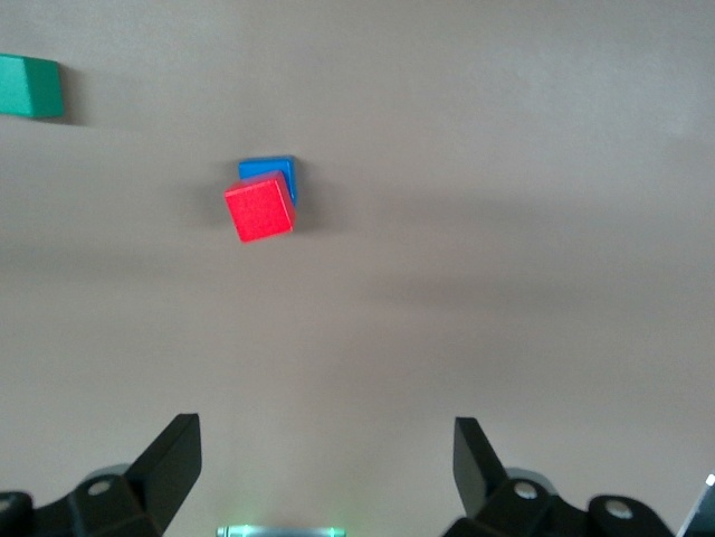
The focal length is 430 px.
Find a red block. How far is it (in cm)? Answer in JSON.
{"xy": [258, 208], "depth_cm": 38.2}
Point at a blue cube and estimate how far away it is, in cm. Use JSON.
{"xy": [272, 171], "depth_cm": 41.1}
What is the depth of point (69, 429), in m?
0.557
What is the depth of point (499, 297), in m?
0.539
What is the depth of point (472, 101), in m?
0.454
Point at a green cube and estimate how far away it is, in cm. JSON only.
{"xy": [30, 86], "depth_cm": 37.6}
